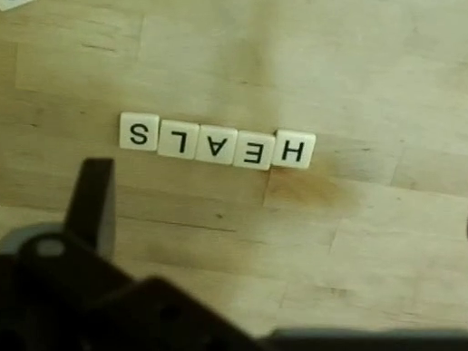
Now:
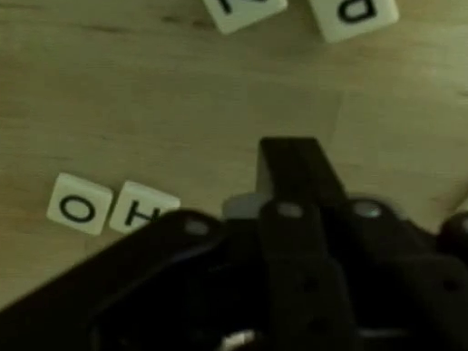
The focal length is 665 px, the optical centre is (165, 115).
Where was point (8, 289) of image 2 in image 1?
out of view
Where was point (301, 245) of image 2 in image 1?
on the gripper
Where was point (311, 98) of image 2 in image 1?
[0, 47]
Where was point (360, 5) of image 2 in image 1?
out of view
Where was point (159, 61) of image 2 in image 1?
out of view
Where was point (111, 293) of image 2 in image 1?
on the gripper
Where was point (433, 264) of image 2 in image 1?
on the gripper
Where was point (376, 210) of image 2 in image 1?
on the gripper
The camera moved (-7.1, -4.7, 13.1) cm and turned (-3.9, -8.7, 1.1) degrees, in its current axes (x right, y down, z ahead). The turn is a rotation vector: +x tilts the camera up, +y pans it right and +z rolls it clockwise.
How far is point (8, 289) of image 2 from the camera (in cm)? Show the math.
Same point in image 1: out of view, so can't triangulate
Estimated depth ≈ 24.5 cm
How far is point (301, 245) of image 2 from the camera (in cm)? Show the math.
Same point in image 1: it moves with the camera, so can't triangulate
Estimated depth ≈ 11.3 cm
